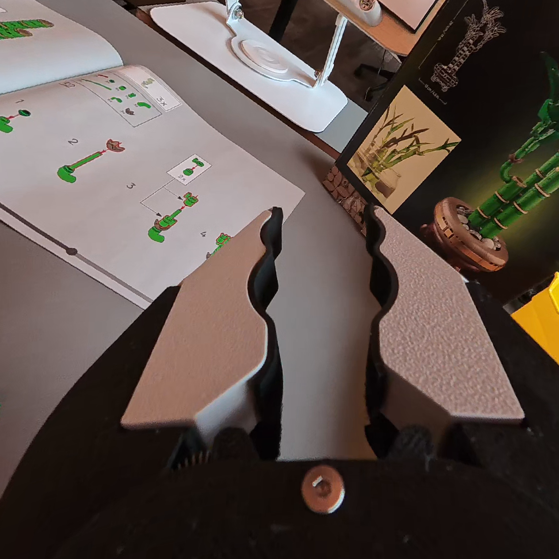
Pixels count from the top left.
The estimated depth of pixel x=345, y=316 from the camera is 10.3 inches.
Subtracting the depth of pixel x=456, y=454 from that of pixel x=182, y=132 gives 9.2 inches.
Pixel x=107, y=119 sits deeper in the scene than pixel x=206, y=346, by 7.2 inches.
